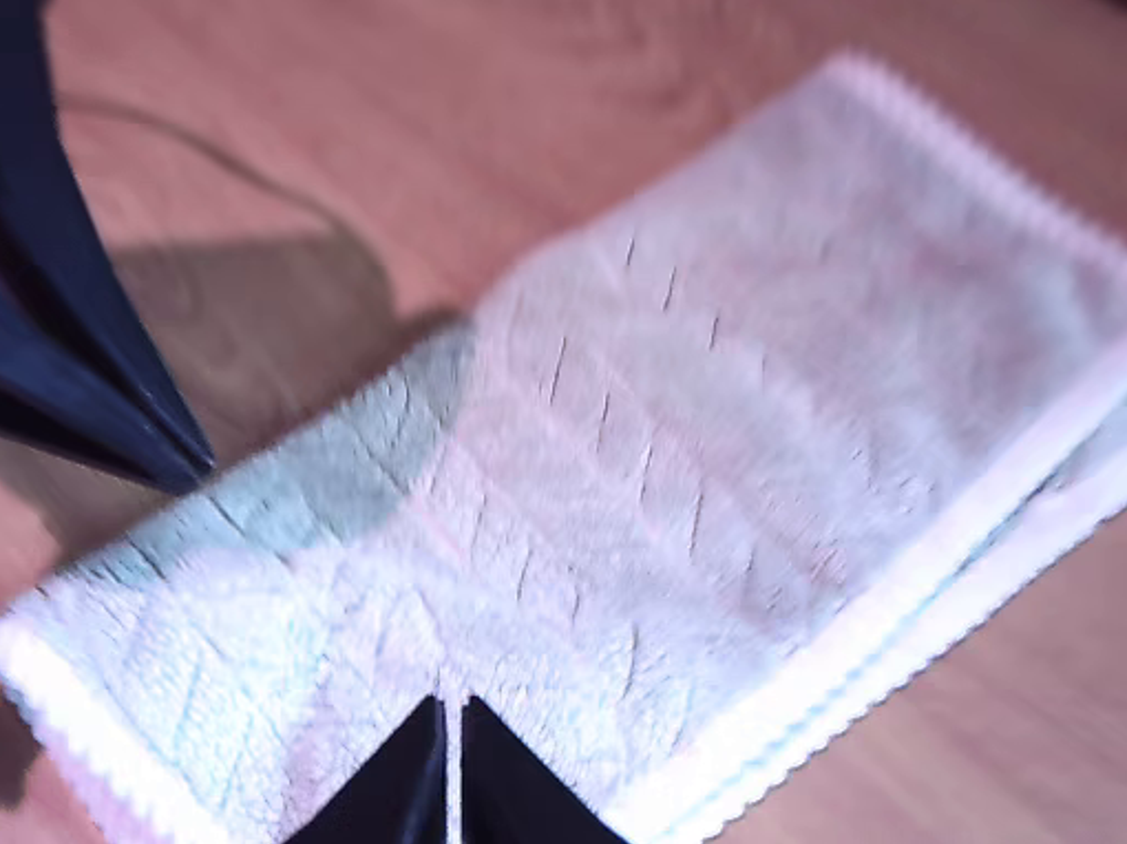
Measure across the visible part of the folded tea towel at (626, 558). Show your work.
Physical span ≈ 14.0 cm
Edges: (468, 323), (777, 783)
Span in the image = √((777 − 468)² + (783 − 323)²) = 554 px
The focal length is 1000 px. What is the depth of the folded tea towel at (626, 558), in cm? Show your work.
Distance from the camera = focal length × physical span ÷ span in the image = 1000 × 14.0 ÷ 554 = 25.3 cm
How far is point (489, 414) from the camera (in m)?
0.259
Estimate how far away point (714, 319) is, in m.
0.271
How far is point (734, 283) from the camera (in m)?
0.278
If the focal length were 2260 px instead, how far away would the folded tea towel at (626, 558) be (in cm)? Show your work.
Distance from the camera = focal length × physical span ÷ span in the image = 2260 × 14.0 ÷ 554 = 57.1 cm
